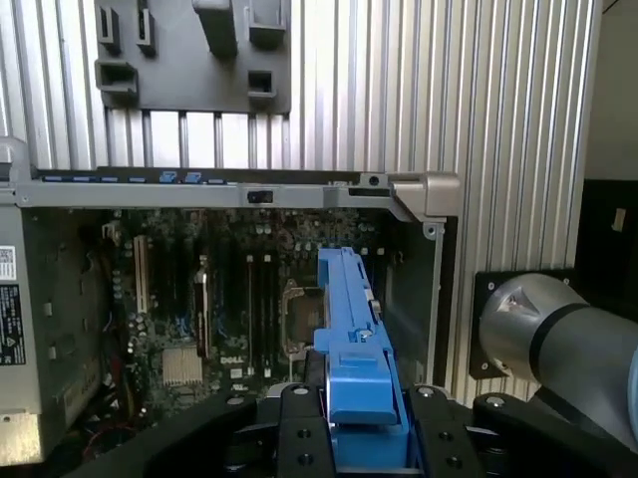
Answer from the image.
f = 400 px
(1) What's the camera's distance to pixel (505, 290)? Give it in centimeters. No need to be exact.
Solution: 55 centimeters
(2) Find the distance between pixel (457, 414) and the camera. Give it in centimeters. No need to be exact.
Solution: 12 centimeters
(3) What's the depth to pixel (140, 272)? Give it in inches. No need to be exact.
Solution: 17 inches
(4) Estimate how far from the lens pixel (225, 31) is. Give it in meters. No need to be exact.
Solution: 0.36 meters
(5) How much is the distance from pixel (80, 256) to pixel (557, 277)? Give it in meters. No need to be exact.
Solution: 0.61 meters
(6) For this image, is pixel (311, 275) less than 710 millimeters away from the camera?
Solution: yep
